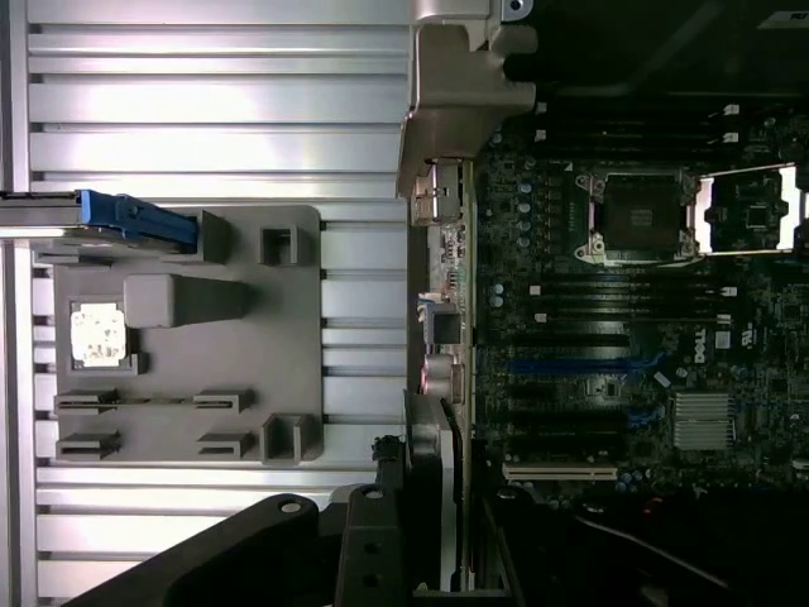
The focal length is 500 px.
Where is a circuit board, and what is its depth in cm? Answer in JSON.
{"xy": [641, 335], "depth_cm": 38.7}
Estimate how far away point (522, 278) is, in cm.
38.6
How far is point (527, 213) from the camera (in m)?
0.383
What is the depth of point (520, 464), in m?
0.383
